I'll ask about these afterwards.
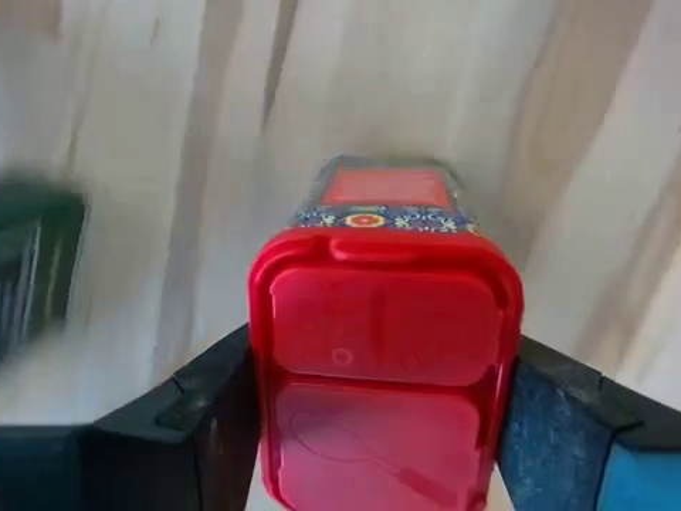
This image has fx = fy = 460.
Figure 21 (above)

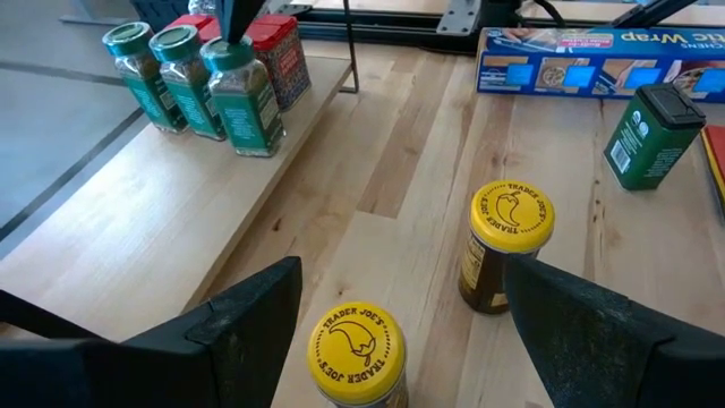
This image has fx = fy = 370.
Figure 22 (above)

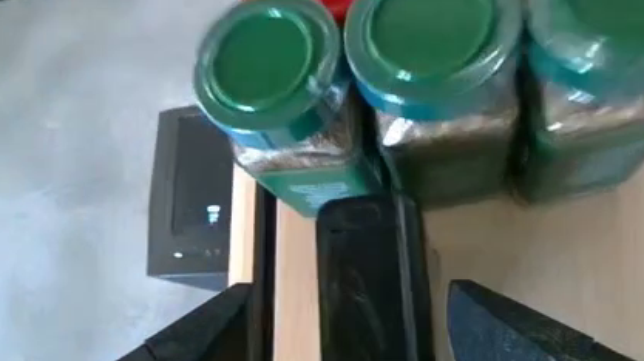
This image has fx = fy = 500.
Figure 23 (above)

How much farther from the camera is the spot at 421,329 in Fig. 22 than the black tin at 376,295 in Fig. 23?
15.5 cm

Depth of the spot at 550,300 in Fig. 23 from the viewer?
19.6 cm

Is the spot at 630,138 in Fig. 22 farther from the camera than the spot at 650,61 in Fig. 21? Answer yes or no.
Yes

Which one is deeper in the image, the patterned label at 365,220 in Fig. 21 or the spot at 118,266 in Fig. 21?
The spot at 118,266 in Fig. 21

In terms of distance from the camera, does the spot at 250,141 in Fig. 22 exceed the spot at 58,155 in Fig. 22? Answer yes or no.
No

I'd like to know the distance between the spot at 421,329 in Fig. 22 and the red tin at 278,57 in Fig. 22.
30.1 cm

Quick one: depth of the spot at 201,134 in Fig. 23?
74.1 cm

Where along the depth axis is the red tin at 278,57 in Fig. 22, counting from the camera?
38.1 cm

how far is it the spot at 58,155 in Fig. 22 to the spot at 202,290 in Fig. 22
238.3 cm

